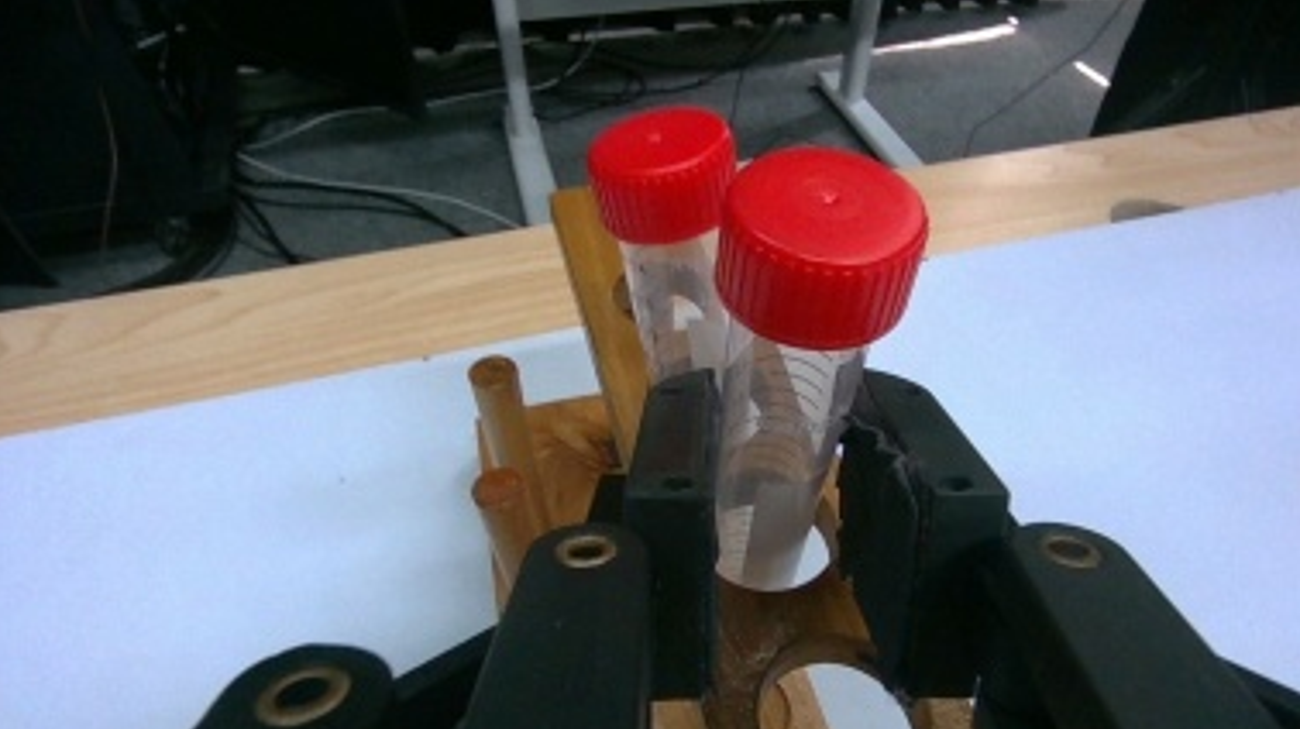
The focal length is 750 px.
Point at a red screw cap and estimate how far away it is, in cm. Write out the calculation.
Pixel: (827, 225)
Edge pixels: (724, 233), (917, 265)
Size in the image = √((917 - 724)² + (265 - 233)²) = 196 px
True size ≈ 1.8 cm
Distance from the camera = focal length · true size / size in the image = 750 · 1.8 / 196 = 6.9 cm
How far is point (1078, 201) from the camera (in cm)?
38.5
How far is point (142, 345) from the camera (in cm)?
28.7
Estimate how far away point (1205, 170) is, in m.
0.41
